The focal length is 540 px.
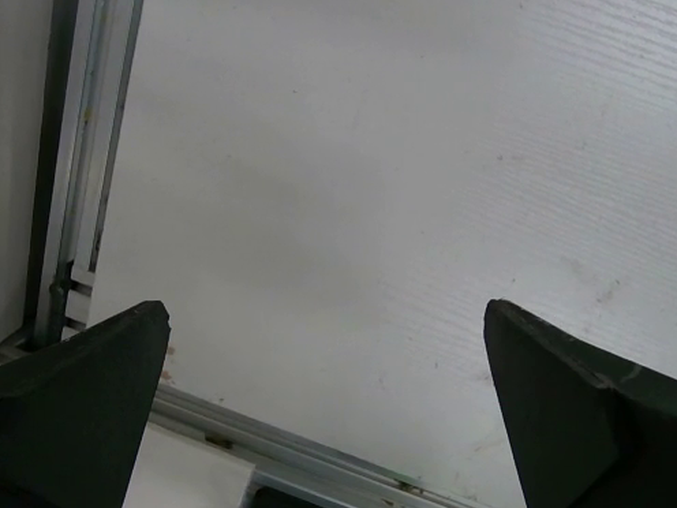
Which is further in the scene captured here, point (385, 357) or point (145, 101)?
point (385, 357)

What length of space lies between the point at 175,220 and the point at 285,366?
111mm

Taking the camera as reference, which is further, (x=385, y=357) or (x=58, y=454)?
(x=385, y=357)

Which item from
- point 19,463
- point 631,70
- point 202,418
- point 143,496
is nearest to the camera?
point 19,463

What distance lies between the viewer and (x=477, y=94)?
0.262 m

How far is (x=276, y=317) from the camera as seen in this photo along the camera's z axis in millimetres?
321

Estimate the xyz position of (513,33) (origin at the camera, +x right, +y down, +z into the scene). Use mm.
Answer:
(83, -104, 250)

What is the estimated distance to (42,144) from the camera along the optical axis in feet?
1.182

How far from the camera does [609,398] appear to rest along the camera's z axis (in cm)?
7.9

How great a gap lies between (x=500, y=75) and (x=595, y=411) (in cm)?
21.0

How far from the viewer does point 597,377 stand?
87mm

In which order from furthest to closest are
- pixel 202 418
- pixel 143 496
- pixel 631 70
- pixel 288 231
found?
pixel 143 496
pixel 202 418
pixel 288 231
pixel 631 70

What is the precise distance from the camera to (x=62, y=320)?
369mm

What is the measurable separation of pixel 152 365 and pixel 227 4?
0.651 feet

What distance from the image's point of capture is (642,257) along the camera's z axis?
27.6cm

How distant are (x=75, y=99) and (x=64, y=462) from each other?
0.293 meters

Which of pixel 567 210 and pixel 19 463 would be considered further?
pixel 567 210

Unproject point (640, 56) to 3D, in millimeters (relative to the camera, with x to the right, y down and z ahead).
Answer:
(141, -92, 245)

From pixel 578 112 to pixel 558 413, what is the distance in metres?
0.201

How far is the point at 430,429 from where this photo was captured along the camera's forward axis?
33.1 cm

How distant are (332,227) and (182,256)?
0.304 feet

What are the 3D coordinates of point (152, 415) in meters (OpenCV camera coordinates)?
(-0.125, 0.109, 0.358)

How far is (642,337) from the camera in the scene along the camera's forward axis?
29.0cm
